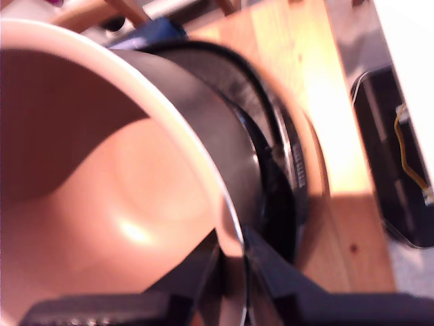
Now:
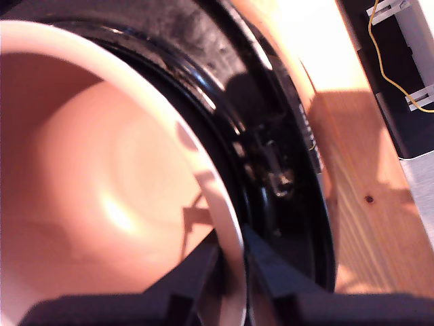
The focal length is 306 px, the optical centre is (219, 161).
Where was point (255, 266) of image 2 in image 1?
on the gripper
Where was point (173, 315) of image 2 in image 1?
on the gripper
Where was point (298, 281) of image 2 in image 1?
on the gripper
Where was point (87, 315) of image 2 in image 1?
on the gripper
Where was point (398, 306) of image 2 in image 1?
on the gripper
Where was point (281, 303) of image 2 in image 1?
on the gripper
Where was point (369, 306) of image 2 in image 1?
on the gripper
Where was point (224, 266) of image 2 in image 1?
on the gripper
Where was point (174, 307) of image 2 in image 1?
on the gripper
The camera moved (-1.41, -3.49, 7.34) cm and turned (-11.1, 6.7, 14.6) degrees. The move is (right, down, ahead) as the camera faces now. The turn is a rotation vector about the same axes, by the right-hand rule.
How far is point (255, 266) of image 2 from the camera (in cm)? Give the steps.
Same point in image 1: it moves with the camera, so can't triangulate
Depth by eye ≈ 9.4 cm
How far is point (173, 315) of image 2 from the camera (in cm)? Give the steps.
Same point in image 1: it moves with the camera, so can't triangulate
Depth by eye ≈ 6.1 cm
